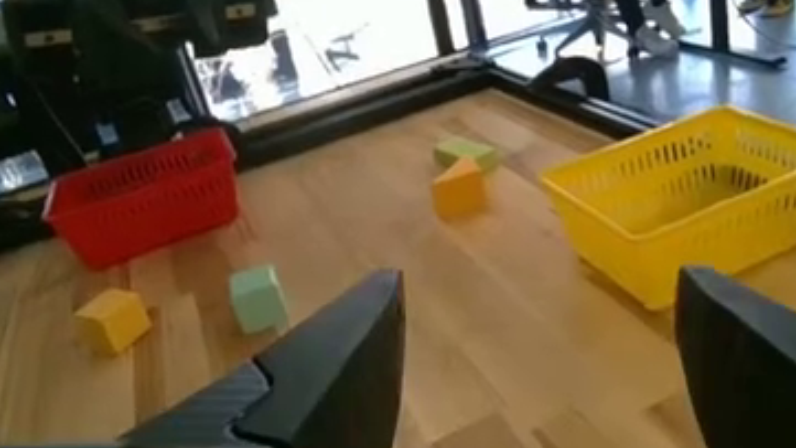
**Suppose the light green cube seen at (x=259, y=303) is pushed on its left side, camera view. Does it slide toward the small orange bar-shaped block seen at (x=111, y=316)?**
No

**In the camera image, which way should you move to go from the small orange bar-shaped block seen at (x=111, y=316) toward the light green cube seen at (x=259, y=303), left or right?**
Right

